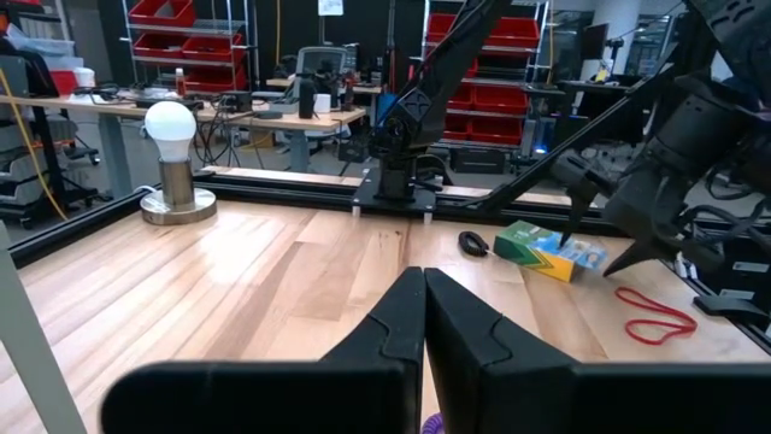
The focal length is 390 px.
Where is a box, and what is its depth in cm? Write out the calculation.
Position in the image: (525, 246)
Edges: (498, 235), (598, 269)
Apparent size = √((598 - 498)² + (269 - 235)²) = 106 px
Actual size ≈ 12.6 cm
Depth = focal length · actual size / apparent size = 390 · 12.6 / 106 = 46.4 cm
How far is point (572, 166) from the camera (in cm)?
43.2
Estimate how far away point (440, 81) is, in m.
0.51
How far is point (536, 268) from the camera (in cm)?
46.1
